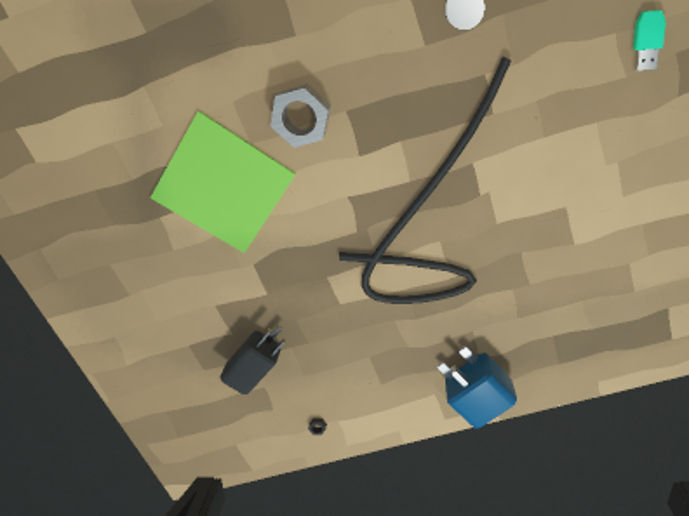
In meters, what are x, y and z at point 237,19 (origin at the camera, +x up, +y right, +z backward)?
(0.141, -0.061, -0.347)

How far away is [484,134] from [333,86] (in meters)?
0.101

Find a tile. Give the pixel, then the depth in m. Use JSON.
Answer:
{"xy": [221, 183], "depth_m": 0.390}

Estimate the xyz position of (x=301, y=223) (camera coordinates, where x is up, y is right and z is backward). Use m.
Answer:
(0.024, -0.028, -0.399)

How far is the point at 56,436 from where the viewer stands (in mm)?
1560

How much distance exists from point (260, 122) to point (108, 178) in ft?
0.361

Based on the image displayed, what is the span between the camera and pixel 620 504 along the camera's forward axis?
59.94 inches

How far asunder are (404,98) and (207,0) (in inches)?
4.97

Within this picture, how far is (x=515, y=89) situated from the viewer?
13.62 inches

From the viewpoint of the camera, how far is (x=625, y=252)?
38.5 centimetres

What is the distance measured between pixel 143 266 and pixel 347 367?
167mm

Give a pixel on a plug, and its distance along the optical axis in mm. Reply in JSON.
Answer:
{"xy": [648, 39], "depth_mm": 318}

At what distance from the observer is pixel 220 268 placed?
1.379ft

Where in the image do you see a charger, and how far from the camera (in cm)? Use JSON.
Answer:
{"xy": [477, 388], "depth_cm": 40.6}

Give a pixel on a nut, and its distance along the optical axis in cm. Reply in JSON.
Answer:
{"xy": [293, 131], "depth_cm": 36.1}

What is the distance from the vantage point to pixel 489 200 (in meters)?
0.378

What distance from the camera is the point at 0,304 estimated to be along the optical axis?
1394mm

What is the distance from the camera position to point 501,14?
1.079 ft

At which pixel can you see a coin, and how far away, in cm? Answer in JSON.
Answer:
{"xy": [465, 7], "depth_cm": 32.8}
